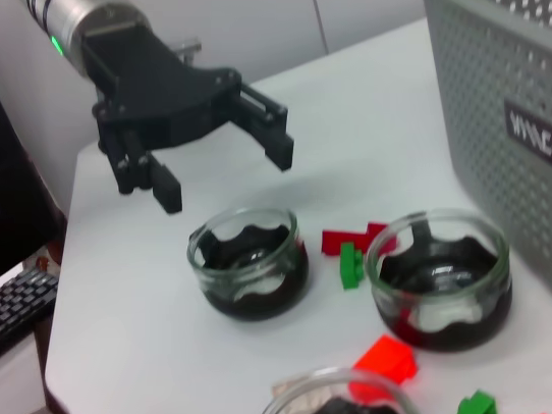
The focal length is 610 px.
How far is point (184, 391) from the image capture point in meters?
0.38

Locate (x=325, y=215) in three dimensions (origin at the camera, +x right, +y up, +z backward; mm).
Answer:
(39, -7, -484)

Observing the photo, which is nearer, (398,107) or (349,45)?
(398,107)

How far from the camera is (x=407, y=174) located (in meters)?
0.50

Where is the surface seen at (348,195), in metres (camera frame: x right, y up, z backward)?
(0.059, 0.009, -0.497)

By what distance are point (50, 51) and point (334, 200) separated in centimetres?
42.5

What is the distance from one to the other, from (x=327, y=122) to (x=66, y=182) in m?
0.39

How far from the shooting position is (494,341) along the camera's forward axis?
340mm

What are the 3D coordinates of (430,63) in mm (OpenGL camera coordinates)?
(163, 151, -653)

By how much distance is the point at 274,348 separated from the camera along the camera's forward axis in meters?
0.38

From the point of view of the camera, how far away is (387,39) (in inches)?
29.23

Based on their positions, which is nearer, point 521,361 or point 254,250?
point 521,361

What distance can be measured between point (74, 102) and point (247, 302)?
483mm

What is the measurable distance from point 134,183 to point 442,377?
0.20m

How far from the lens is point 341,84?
0.68 m

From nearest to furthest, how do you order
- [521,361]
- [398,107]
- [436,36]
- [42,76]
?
[521,361] < [436,36] < [398,107] < [42,76]

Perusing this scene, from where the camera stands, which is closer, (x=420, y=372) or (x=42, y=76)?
(x=420, y=372)

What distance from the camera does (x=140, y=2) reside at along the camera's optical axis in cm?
72.4

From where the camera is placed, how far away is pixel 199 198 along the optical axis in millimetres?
565

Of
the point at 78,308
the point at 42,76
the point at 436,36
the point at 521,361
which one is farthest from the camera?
the point at 42,76

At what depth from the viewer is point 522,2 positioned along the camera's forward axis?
451 mm

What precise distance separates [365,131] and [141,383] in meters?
0.31

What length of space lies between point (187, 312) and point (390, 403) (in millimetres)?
197
